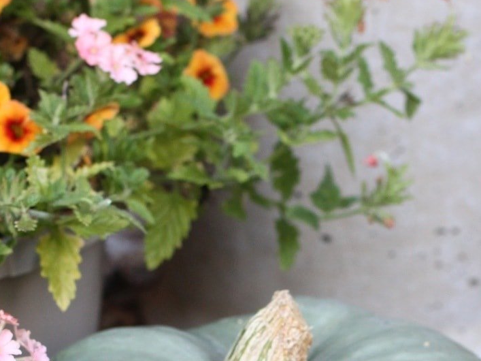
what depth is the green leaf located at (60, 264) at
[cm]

~81.3 centimetres

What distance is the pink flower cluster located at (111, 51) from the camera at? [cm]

~82.8 centimetres

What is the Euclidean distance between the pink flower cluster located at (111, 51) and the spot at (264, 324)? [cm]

~16.4 centimetres

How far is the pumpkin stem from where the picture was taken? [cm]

~77.2 centimetres

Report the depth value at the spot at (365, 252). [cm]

~109.1 centimetres

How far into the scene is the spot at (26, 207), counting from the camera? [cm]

~77.5 centimetres

